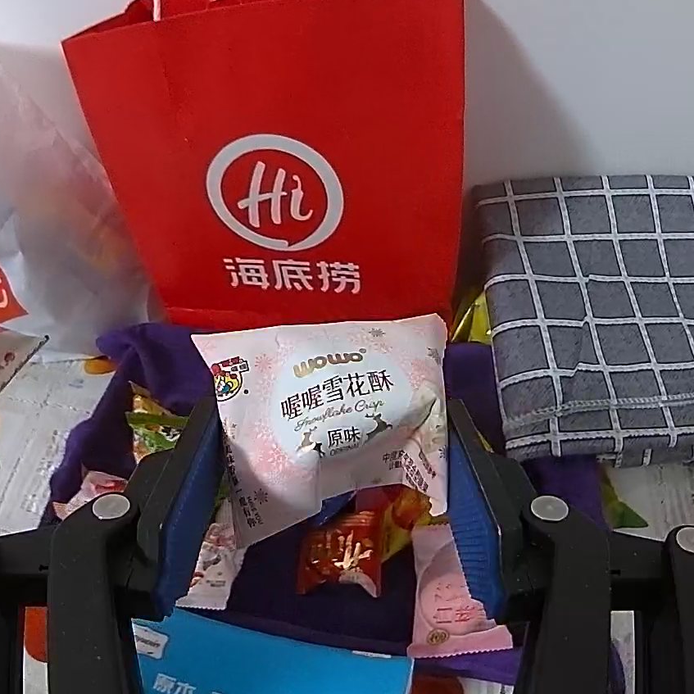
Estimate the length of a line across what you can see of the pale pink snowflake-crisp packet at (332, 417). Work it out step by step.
Physical span ≈ 4.8 cm
Edge pixels: (225, 440), (443, 394)
Span in the image = √((443 − 225)² + (440 − 394)²) = 223 px
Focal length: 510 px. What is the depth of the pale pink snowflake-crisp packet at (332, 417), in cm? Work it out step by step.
Distance from the camera = focal length × physical span ÷ span in the image = 510 × 4.8 ÷ 223 = 11.0 cm
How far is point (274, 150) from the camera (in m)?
0.276
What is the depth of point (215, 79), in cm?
25.1
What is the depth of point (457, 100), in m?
0.247
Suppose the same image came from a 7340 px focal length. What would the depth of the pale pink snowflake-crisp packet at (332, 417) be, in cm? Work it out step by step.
Distance from the camera = focal length × physical span ÷ span in the image = 7340 × 4.8 ÷ 223 = 158.0 cm
